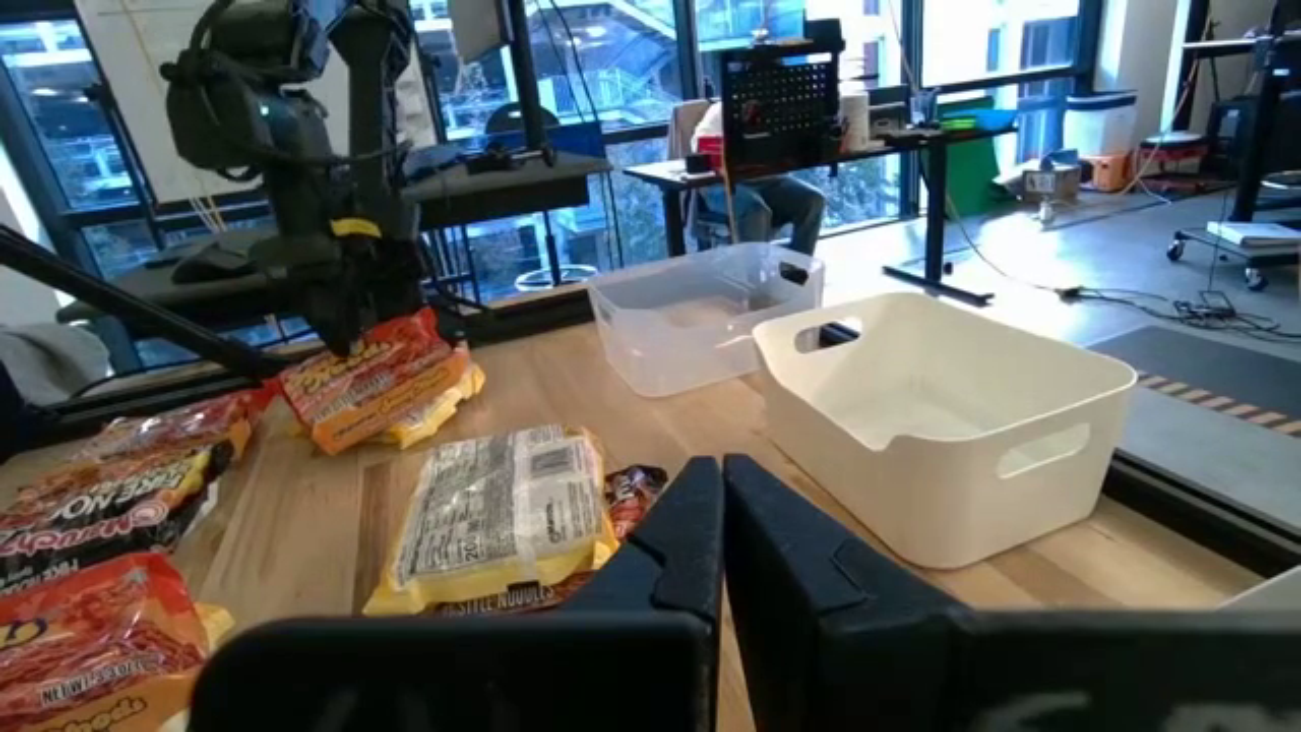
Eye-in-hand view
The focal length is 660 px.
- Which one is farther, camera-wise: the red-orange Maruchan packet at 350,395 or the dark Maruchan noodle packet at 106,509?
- the red-orange Maruchan packet
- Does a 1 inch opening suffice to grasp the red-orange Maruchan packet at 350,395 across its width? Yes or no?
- no
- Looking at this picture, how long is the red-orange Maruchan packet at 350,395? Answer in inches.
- about 4.9 inches
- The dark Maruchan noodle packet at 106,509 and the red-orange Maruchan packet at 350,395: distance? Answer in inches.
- about 6.5 inches
